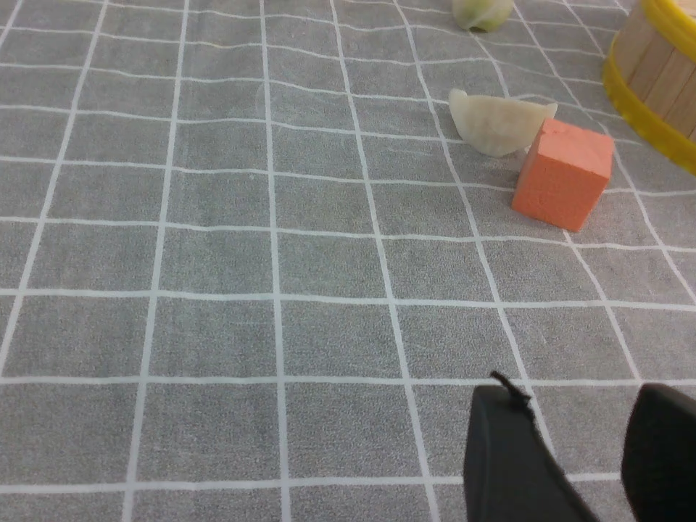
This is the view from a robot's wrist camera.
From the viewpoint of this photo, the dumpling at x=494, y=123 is 38 cm away.
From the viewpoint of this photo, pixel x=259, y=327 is 25 cm away.
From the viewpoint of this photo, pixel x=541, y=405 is 25 cm away.
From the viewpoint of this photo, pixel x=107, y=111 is 33 cm away.
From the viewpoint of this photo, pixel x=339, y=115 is 37 cm away.
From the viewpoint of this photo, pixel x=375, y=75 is 40 cm away.
